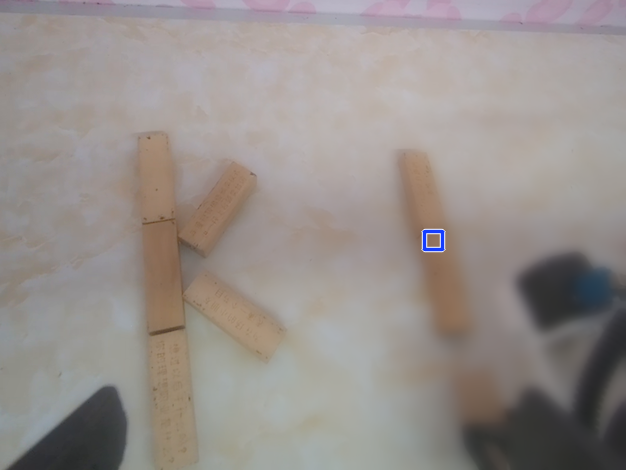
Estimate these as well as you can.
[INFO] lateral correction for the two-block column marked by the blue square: right
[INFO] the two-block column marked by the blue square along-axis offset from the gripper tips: 22 cm
